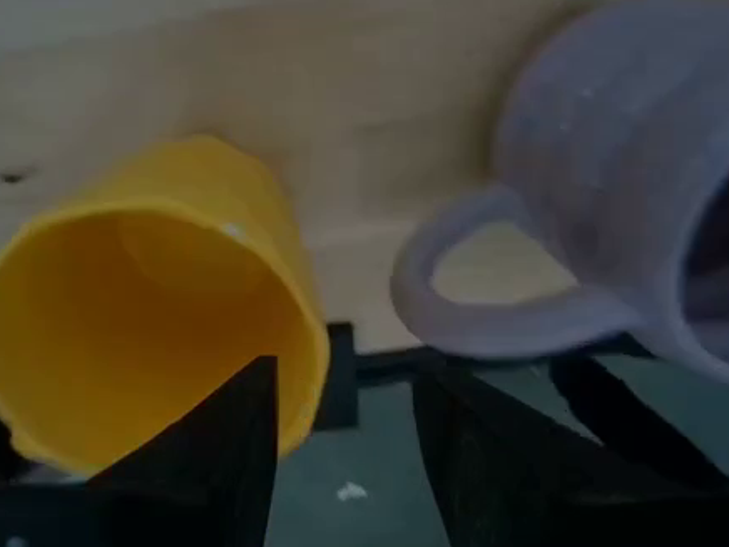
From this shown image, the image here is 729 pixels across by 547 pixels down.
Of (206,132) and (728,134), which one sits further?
(206,132)

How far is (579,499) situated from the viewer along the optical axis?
57mm

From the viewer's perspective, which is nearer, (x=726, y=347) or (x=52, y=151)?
(x=726, y=347)

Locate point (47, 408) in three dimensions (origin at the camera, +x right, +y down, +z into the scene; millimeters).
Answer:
(-89, 38, 141)

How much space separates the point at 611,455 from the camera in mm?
68

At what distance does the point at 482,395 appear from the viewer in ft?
0.286

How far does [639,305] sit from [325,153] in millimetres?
124

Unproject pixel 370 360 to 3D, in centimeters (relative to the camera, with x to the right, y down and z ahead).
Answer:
(0.2, 4.2, 25.9)

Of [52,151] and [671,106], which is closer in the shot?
[671,106]

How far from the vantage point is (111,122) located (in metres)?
0.196

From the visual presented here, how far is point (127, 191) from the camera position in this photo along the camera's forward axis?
0.121m

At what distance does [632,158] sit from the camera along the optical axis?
0.131 metres

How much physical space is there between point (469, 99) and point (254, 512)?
17.5 cm

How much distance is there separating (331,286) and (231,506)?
0.181 metres

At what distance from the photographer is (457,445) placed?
0.272 feet

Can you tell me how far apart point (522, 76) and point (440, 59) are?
31mm

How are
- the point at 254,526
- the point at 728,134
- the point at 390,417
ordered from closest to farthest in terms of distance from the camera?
the point at 254,526
the point at 728,134
the point at 390,417

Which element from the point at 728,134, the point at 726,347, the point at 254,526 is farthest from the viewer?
the point at 726,347

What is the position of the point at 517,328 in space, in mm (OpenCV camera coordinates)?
(38, 14, 143)

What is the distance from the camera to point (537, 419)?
7.8 centimetres

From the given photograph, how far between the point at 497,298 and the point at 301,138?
0.115m

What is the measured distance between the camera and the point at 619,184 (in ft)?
0.437

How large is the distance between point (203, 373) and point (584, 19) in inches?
6.72
